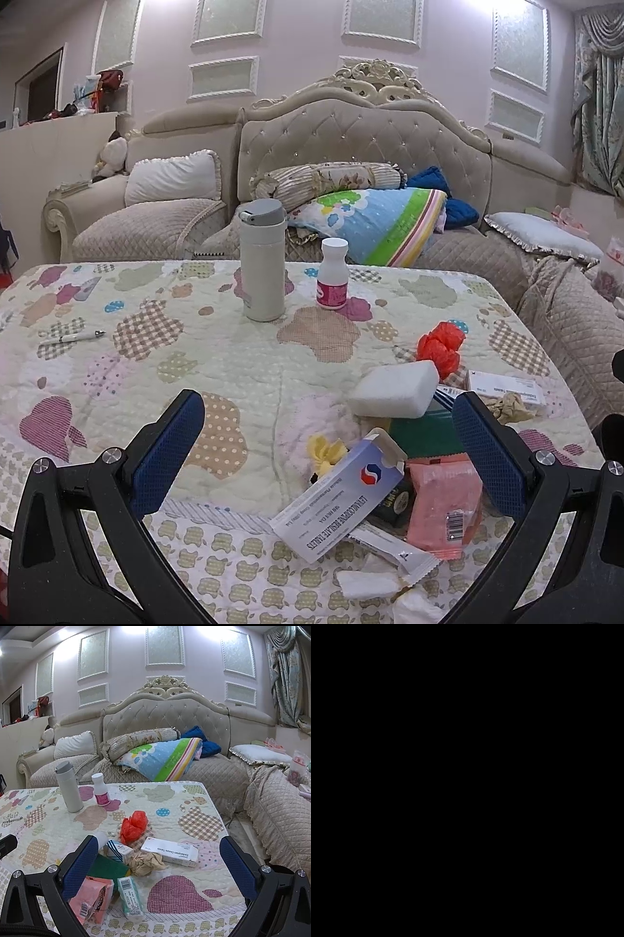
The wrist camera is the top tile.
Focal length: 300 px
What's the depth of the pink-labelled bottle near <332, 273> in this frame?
44.6 centimetres
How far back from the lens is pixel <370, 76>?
128.0 centimetres
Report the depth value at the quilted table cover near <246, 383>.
34.0 centimetres
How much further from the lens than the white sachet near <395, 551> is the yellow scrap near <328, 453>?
8.8 centimetres
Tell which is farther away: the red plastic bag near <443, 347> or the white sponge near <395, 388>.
the red plastic bag
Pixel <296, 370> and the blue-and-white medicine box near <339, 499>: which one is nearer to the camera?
the blue-and-white medicine box near <339, 499>
